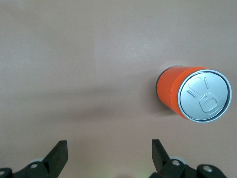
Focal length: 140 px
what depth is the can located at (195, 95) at 426mm
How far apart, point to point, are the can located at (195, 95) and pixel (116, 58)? 332mm
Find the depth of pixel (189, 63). 611mm
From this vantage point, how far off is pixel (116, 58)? 605mm
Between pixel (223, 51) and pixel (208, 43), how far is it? 77mm
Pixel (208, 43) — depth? 597mm
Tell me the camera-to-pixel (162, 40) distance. 594mm
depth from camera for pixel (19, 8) 569mm
